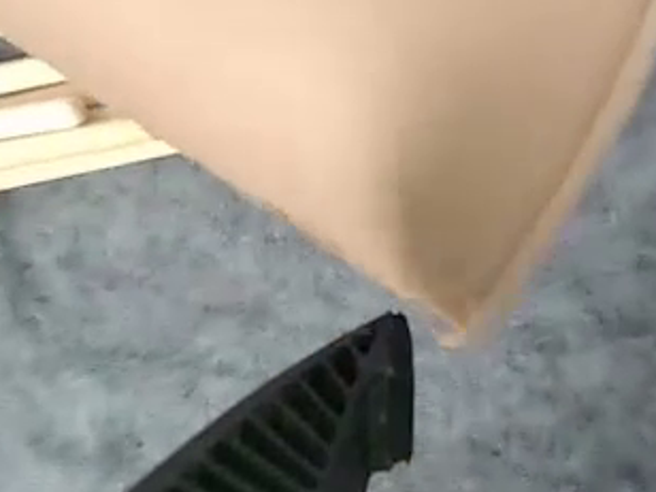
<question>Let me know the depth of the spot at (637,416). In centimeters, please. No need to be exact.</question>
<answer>About 21 centimeters.</answer>
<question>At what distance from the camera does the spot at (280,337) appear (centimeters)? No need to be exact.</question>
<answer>About 21 centimeters.</answer>
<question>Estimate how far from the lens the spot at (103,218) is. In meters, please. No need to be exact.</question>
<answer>About 0.20 meters.</answer>
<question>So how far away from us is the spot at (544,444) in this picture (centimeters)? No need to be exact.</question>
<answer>About 21 centimeters.</answer>
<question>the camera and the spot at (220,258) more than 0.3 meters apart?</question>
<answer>No.</answer>
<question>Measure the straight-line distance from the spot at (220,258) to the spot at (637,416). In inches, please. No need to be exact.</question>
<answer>About 4 inches.</answer>
